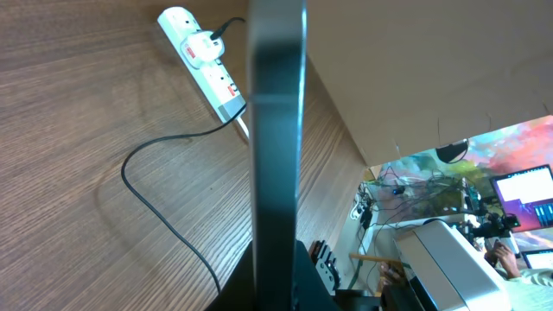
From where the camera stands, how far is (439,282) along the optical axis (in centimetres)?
10.3

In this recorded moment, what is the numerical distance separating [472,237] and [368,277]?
0.759 meters

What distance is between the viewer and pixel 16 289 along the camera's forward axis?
258 millimetres

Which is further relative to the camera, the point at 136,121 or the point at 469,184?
the point at 469,184

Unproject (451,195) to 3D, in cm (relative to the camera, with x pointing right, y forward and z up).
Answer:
(132.4, 210.8, -29.8)

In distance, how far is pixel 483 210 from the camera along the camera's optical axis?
1.708 metres

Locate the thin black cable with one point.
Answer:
(123, 173)

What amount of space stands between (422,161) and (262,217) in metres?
2.536

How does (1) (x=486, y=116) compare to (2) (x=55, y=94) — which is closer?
(2) (x=55, y=94)

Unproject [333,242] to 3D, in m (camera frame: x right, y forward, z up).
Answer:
(0.130, 0.650, -0.200)

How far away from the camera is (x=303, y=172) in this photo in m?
0.636

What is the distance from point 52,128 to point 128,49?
158 mm

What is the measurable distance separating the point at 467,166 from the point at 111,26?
2455 mm

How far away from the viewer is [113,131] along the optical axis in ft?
1.175

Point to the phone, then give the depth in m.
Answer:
(276,130), 0.050 m

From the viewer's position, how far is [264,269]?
0.061 meters

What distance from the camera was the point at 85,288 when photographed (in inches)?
11.57

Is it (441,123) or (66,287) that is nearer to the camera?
(66,287)

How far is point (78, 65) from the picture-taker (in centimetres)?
34.8
